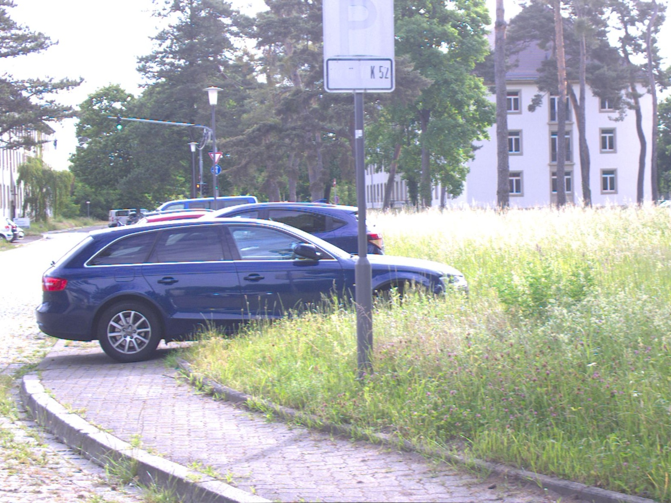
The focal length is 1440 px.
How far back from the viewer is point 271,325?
12993mm

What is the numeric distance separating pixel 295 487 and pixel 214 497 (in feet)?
1.55

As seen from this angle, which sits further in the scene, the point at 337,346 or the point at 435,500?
the point at 337,346

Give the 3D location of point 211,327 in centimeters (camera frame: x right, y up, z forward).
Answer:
(-127, -77, 1476)

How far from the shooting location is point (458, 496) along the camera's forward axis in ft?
24.5

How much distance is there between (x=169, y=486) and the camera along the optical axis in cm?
804

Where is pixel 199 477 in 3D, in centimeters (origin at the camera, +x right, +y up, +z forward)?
(-75, -124, 799)

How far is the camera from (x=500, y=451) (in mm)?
7906

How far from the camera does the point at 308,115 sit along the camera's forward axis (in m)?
76.5

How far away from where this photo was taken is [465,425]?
8.37 meters

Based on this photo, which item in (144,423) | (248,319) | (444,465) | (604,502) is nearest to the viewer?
(604,502)

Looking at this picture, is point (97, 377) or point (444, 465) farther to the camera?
point (97, 377)

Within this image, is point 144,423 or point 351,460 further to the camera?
point 144,423

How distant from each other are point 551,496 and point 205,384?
530cm

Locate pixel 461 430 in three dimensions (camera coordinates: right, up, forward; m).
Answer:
(0.74, -1.04, 8.42)

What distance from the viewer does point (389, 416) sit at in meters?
9.08

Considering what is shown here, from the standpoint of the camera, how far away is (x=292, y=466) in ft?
27.5

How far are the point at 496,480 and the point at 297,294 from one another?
737cm

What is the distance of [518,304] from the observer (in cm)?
1051

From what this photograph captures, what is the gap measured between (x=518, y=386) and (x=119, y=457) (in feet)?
8.05

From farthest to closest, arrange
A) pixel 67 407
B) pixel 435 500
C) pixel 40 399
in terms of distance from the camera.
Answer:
pixel 40 399 > pixel 67 407 > pixel 435 500

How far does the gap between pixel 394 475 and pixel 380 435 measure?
0.83 m

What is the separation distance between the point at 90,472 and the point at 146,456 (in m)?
0.63
